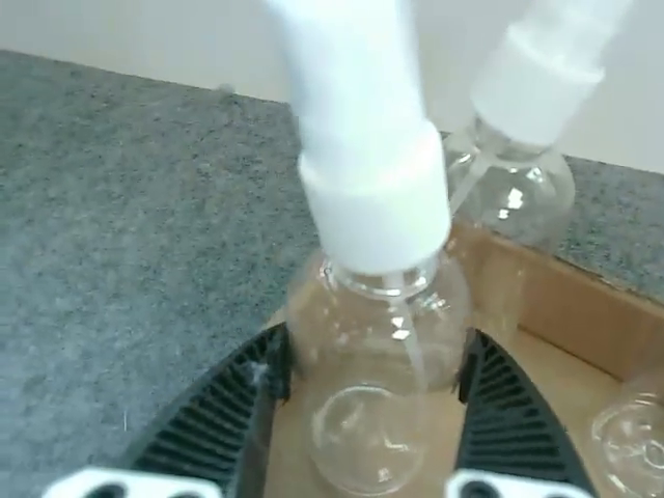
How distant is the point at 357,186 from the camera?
6.6 centimetres

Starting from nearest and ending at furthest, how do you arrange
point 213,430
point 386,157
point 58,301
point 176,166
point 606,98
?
point 386,157
point 213,430
point 58,301
point 606,98
point 176,166

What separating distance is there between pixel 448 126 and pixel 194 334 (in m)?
0.183

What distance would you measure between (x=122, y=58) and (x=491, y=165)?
30.7cm

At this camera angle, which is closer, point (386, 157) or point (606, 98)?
point (386, 157)

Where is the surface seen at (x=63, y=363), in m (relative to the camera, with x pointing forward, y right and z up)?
(0.186, -0.111, -0.045)

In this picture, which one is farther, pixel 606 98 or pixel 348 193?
pixel 606 98

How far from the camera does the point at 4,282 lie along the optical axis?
0.212m

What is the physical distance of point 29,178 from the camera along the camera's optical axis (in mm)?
257

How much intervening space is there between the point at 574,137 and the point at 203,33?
22.5 cm

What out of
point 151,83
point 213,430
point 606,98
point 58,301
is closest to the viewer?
point 213,430

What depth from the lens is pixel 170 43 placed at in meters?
0.302

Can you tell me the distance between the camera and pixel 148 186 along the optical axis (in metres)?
0.252

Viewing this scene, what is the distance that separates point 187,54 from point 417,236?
28.8 centimetres

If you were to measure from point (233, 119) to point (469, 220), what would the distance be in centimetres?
20.8

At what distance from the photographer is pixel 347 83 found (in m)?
0.058

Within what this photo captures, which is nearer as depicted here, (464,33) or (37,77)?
(464,33)

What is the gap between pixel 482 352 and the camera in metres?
0.112

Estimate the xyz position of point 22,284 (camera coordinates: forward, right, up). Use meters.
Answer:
(0.211, -0.145, -0.016)

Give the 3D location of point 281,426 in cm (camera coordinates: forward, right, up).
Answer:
(16.6, -2.2, -6.3)

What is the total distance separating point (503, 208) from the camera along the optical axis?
0.115 m

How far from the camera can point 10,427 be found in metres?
0.169
